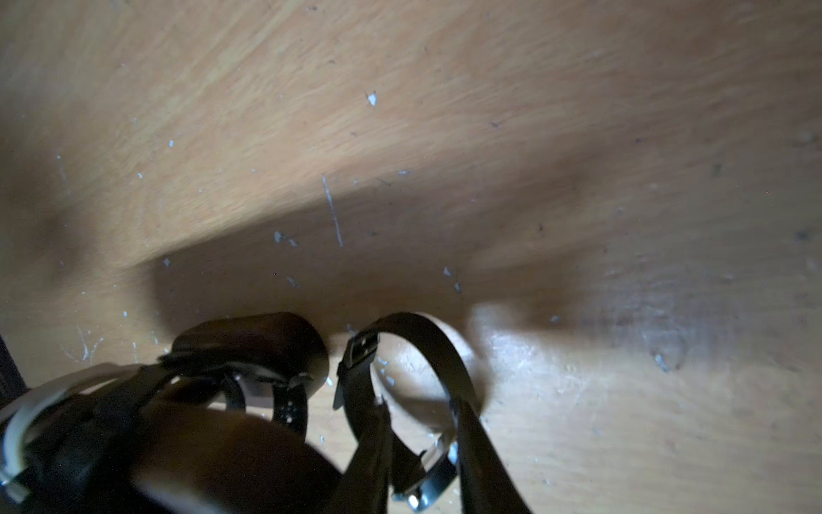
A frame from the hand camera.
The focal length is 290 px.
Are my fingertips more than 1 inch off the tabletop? Yes
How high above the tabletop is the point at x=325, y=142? 0.0 inches
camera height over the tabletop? 4.3 inches
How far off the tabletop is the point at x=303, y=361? 0.6 inches
